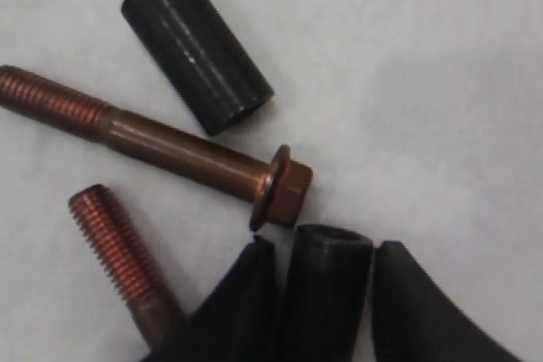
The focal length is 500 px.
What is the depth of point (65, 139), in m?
0.117
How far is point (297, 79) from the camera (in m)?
0.123
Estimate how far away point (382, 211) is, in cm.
12.4
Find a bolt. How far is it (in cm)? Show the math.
Location: (154, 139)
Opposite edges: (47, 78), (302, 204)
Size in the image = √((302 − 47)² + (204 − 78)²) = 284 px
Actual size ≈ 6.3 cm
Depth = focal length × actual size / size in the image = 500 × 6.3 / 284 = 11.1 cm
